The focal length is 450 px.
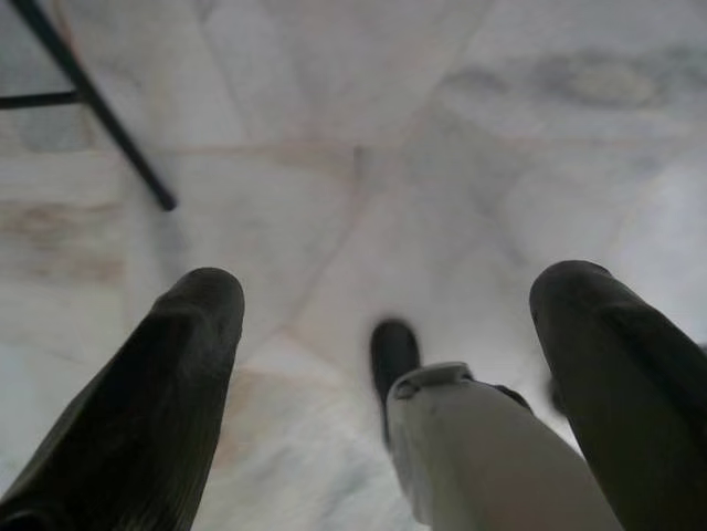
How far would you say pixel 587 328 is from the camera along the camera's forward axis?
7.9cm

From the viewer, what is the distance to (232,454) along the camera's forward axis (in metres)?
0.622

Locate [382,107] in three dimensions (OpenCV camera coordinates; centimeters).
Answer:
(3.5, -21.3, 59.7)

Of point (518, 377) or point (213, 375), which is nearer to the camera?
point (213, 375)

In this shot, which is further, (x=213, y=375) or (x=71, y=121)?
(x=71, y=121)

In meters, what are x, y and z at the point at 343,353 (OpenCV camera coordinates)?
(-0.019, 0.118, 0.613)

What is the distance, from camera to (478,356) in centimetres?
60.5

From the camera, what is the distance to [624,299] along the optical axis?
0.079m

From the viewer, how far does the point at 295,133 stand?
60.3 centimetres

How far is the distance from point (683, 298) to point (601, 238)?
139mm

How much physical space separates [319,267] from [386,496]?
1.081 ft

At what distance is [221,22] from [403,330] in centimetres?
48.4

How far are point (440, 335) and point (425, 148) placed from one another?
25.2 centimetres

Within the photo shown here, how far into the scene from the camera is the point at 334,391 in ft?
2.016

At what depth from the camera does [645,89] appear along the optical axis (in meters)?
0.590

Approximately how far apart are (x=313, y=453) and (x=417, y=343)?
0.209m

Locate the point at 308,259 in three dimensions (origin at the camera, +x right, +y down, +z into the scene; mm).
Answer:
(-65, -10, 609)

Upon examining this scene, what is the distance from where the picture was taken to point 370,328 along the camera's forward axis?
2.001 feet

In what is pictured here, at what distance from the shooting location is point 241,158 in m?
0.605

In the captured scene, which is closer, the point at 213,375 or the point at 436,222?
the point at 213,375

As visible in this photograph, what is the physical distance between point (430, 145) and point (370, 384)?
1.093 ft
